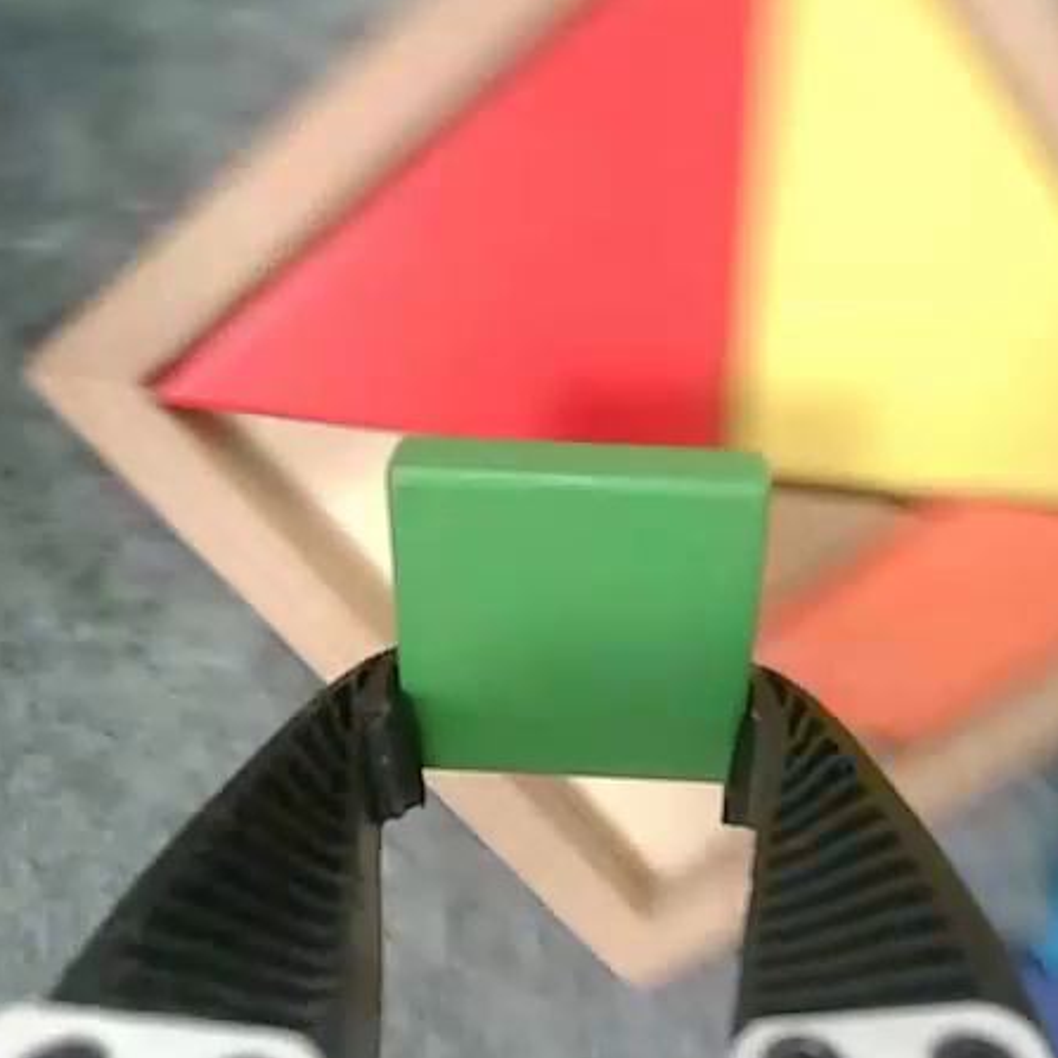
the green square at pixel 578,581 width (real) (centimetres): 3.8
which farther the red triangle at pixel 526,285 or the green square at pixel 578,581: red triangle
line length the green square at pixel 578,581 to the red triangle at pixel 526,285 (centimetres): 4.5
